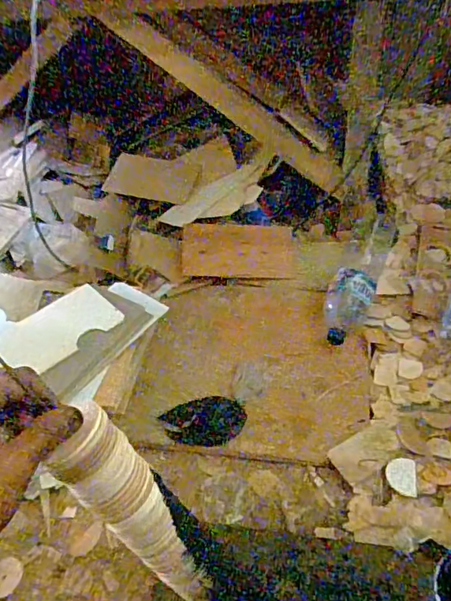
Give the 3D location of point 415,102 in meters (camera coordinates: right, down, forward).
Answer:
(0.433, -0.451, 1.089)

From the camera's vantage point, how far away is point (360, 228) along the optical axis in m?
1.008

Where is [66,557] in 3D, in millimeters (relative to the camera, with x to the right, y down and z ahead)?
(-233, 376, 699)

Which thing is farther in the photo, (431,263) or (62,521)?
(431,263)

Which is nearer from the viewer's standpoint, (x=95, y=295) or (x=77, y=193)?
(x=95, y=295)

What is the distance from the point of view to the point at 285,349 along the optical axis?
36.30 inches

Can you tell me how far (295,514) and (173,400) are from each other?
279mm

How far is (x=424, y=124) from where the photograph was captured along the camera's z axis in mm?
1086

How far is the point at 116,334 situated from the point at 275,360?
0.301 m

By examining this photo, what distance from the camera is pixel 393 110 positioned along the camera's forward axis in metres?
1.098

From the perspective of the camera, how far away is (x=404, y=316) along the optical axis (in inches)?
36.22

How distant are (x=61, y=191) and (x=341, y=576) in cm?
122.2

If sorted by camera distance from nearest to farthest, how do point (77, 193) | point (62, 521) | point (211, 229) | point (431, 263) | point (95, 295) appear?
point (62, 521) < point (95, 295) < point (431, 263) < point (211, 229) < point (77, 193)

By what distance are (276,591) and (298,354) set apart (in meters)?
0.402

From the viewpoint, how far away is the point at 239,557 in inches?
26.08

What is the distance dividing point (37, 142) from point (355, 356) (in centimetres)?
111.9

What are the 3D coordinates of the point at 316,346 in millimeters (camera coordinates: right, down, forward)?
(174, 88, 912)

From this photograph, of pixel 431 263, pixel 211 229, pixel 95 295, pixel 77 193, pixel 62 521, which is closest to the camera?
pixel 62 521

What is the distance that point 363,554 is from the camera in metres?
0.644

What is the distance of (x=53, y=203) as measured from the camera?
54.31 inches

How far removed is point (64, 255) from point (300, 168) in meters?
0.588

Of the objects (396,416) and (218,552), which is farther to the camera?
(396,416)

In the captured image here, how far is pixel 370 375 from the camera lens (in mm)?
854
